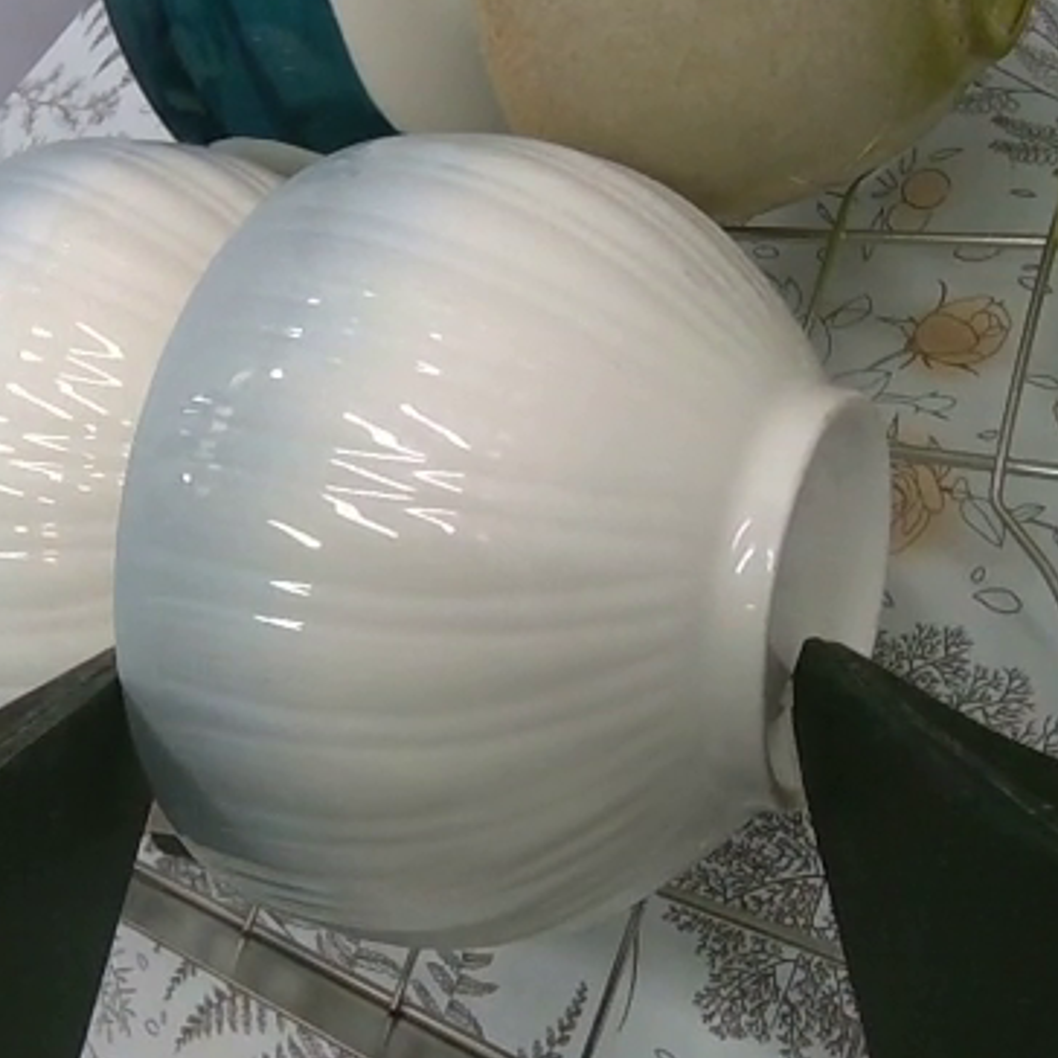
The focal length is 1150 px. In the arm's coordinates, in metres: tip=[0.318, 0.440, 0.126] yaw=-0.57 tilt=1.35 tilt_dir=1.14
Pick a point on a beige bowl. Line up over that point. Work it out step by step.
Beige bowl: pixel (736, 4)
Where the gripper would land: (478, 671)
Error right in the picture ~ 0.047 m
Error up in the picture ~ 0.087 m
Picture right, in the arm's axes = (cos(yaw), sin(yaw)) = (cos(-0.57), sin(-0.57)) = (0.842, -0.540)
Picture up, in the arm's axes = (-sin(yaw), cos(yaw)) = (0.540, 0.842)
Move = error right * picture right + error up * picture up = 0.047 * (0.842, -0.540) + 0.087 * (0.540, 0.842) = (0.087, 0.048) m
Goal = tip + move = (0.318, 0.440) + (0.087, 0.048) = (0.405, 0.488) m
Distance to move = sqrt(0.087**2 + 0.048**2) = 0.099 m
Already lined up (within 0.02 m)? 0.099 >= 0.02, so no
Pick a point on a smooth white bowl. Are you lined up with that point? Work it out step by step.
Smooth white bowl: pixel (504, 483)
Where the gripper would land: (478, 671)
Error right in the picture ~ 0.021 m
Error up in the picture ~ 0.008 m
Picture right, in the arm's axes = (cos(yaw), sin(yaw)) = (cos(-0.57), sin(-0.57)) = (0.842, -0.540)
Picture up, in the arm's axes = (-sin(yaw), cos(yaw)) = (0.540, 0.842)
Move = error right * picture right + error up * picture up = 0.021 * (0.842, -0.540) + 0.008 * (0.540, 0.842) = (0.022, -0.005) m
Goal = tip + move = (0.318, 0.440) + (0.022, -0.005) = (0.340, 0.435) m
Distance to move = sqrt(0.022**2 + (-0.005)**2) = 0.023 m
Lined up (within 0.02 m)? 0.023 >= 0.02, so no
